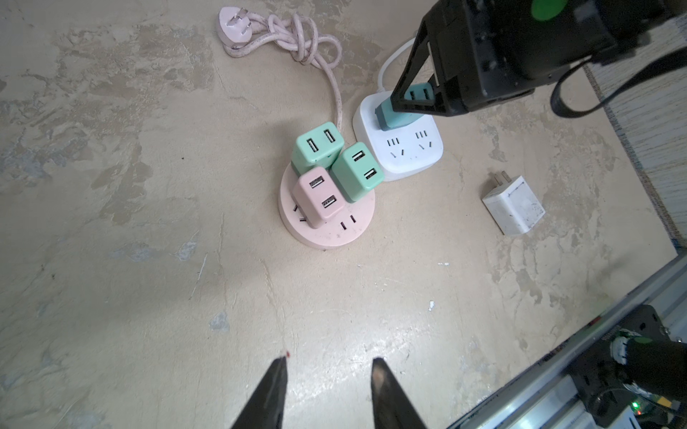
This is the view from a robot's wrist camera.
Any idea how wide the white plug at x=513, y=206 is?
58 mm.
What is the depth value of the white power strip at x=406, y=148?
282 mm.
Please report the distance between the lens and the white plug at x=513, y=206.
305 mm.
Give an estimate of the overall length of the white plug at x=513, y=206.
84 mm.
